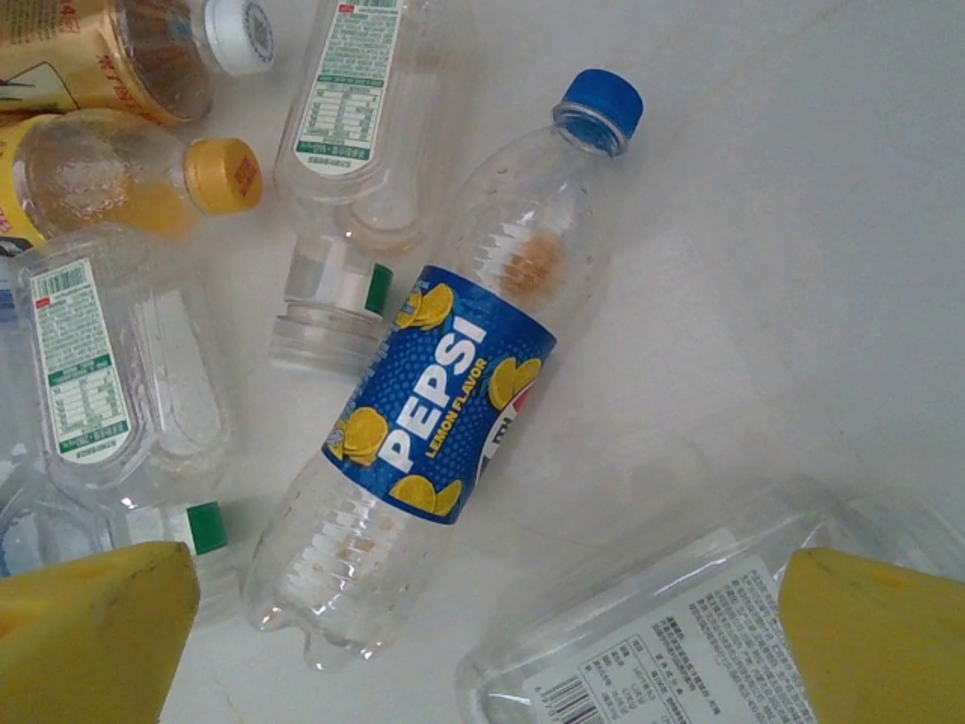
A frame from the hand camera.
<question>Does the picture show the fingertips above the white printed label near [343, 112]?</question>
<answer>No.</answer>
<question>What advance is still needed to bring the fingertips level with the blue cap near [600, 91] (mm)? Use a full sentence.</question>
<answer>The forward distance from the fingertips along the gripper's pointing direction to the blue cap near [600, 91] is 168 mm.</answer>
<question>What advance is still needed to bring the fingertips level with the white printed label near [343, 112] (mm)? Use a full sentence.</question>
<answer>The forward distance from the fingertips along the gripper's pointing direction to the white printed label near [343, 112] is 163 mm.</answer>
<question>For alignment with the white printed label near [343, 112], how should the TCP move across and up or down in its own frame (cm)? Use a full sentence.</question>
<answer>The alignment correction needed for the white printed label near [343, 112] in the gripper's frame is 5.3 cm to the left and 5.7 cm up.</answer>
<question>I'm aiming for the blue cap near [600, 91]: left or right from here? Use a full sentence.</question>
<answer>The lateral correction needed for the blue cap near [600, 91] is to the right.</answer>
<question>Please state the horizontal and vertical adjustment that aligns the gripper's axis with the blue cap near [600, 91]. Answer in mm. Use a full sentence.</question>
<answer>In the gripper frame, pointing the fingers straight at the blue cap near [600, 91] calls for a shift of 41 mm to the right and 64 mm up.</answer>
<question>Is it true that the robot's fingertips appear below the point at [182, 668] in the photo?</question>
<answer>No.</answer>
